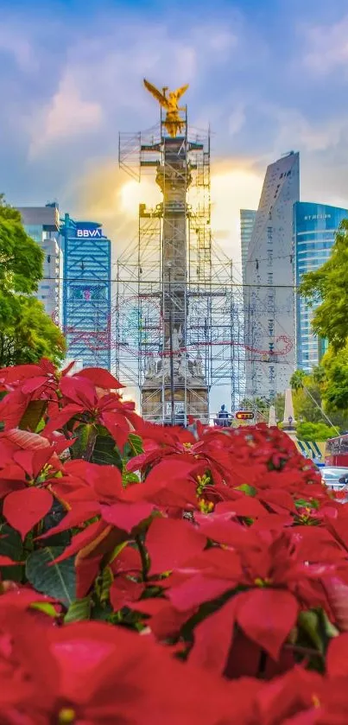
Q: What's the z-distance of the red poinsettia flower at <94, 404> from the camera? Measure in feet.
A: 8.4 feet.
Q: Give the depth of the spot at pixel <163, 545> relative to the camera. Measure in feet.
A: 7.9 feet.
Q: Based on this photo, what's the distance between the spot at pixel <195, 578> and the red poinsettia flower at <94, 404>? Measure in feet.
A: 1.7 feet.
